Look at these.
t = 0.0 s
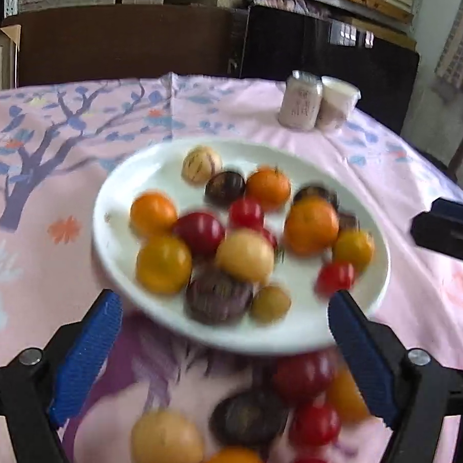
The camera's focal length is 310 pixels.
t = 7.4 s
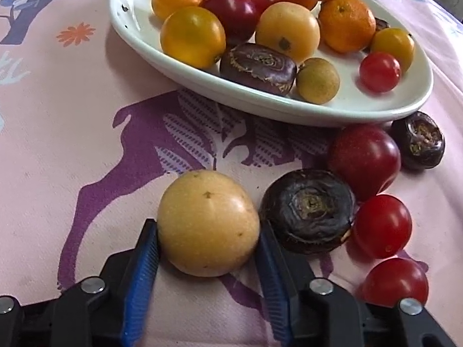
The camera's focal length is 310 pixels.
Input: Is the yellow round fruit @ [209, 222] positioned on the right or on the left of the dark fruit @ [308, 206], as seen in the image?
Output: left
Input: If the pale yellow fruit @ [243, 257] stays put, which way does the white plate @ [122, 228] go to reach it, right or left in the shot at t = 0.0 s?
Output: right
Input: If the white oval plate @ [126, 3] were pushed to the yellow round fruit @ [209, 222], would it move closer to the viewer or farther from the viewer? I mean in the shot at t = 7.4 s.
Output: closer
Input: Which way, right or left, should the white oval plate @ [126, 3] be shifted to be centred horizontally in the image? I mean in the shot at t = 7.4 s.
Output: right
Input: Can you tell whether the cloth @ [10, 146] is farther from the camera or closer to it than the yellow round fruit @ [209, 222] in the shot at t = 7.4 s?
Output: farther
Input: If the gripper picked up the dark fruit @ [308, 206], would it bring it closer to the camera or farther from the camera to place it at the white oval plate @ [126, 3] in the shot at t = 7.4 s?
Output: farther
